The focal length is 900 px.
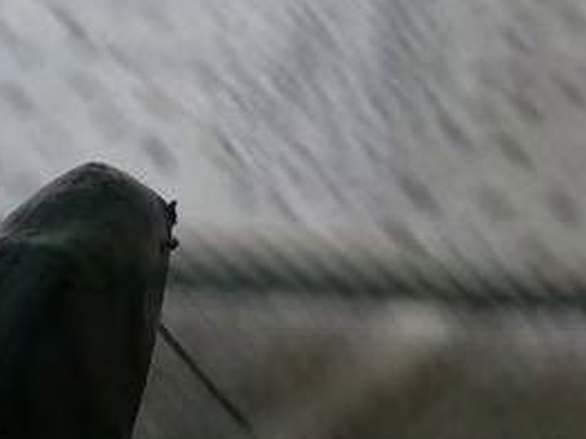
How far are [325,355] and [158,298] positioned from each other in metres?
0.097

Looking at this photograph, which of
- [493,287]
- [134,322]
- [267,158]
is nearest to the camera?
[134,322]

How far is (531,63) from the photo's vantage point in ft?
0.824

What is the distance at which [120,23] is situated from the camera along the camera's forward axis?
0.259 metres

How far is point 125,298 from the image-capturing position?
8.8cm

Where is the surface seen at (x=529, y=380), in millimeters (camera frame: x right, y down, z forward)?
(51, 35, 193)

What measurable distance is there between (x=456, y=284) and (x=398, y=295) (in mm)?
13

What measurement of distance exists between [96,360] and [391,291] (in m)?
0.121

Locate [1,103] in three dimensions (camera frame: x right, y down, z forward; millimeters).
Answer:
(-72, -29, 234)

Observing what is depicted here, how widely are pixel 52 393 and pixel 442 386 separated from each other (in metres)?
0.134

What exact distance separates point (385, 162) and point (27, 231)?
14.7 cm

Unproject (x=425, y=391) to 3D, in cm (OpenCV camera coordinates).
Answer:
(2.9, 3.7, 19.5)

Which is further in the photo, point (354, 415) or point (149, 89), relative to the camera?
point (149, 89)

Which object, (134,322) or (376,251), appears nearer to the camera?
(134,322)

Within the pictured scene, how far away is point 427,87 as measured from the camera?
243 millimetres

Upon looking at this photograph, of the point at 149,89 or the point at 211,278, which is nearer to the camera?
the point at 211,278

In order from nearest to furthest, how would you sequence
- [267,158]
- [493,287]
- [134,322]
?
[134,322], [493,287], [267,158]

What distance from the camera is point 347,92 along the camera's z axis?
240 mm

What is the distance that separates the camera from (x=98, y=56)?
0.814 feet

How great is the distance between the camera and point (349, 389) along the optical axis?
197 millimetres

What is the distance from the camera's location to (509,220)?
0.208 m

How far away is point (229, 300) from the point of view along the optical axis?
196 millimetres
